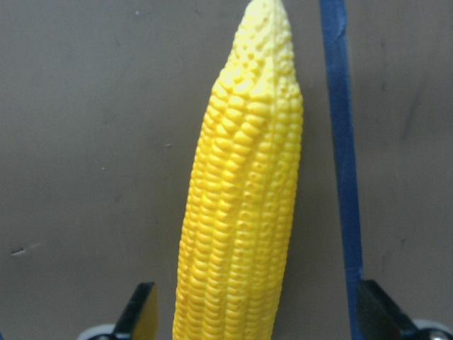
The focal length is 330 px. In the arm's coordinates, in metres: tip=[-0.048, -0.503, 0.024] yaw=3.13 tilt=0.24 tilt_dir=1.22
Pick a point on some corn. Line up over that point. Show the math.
Corn: at (238, 217)
Going straight down, the gripper lands at: (253, 288)
Offset right in the image: about -0.007 m
Offset up in the image: about 0.048 m
Image right, in the arm's axes = (cos(yaw), sin(yaw)) = (cos(3.13), sin(3.13)) = (-1.000, 0.012)
Image up, in the arm's axes = (-sin(yaw), cos(yaw)) = (-0.012, -1.000)
Move = offset right * image right + offset up * image up = -0.007 * (-1.000, 0.012) + 0.048 * (-0.012, -1.000) = (0.006, -0.048) m
Goal = tip + move = (-0.048, -0.503) + (0.006, -0.048) = (-0.042, -0.551) m
Distance to move = sqrt(0.006^2 + (-0.048)^2) = 0.048 m
Lined up before the move (within 0.02 m)? 0.048 >= 0.02, so no
